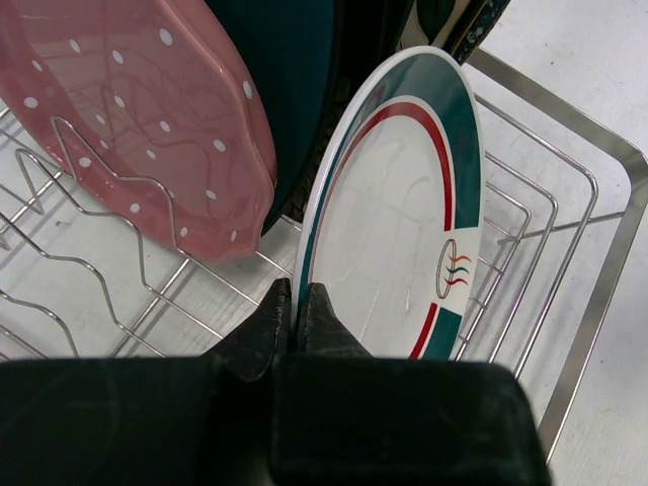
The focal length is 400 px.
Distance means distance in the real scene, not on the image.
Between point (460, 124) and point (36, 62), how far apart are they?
23.1 cm

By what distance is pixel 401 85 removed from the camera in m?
0.176

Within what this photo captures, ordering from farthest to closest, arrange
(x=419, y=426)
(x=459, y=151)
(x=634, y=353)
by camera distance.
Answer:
(x=634, y=353) → (x=459, y=151) → (x=419, y=426)

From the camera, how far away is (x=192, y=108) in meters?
0.169

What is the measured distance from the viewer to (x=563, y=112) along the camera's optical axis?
0.240 m

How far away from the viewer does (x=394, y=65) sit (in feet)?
0.477

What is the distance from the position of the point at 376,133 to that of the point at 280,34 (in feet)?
0.190

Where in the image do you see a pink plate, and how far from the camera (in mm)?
(132, 111), 201 mm

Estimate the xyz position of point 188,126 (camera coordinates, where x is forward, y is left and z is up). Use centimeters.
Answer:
(18.3, 5.9, 5.6)

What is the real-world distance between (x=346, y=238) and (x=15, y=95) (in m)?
0.215

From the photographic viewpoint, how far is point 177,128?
0.191 meters

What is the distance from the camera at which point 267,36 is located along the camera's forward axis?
0.164m

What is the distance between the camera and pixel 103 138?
0.762 ft

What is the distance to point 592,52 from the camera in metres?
0.400

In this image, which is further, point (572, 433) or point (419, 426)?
point (572, 433)

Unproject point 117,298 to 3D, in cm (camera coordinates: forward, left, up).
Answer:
(27.7, 13.9, -3.6)

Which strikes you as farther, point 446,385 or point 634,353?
point 634,353

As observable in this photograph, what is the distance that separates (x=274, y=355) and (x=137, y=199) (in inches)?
9.07
